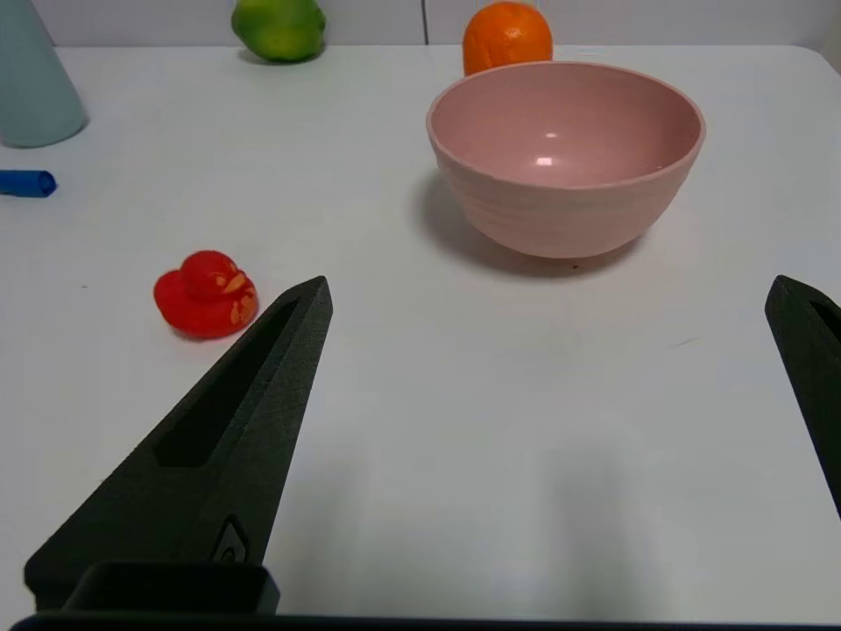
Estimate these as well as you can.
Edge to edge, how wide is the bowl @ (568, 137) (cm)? 12.8 cm, roughly.
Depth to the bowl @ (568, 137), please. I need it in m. 0.387 m or so.
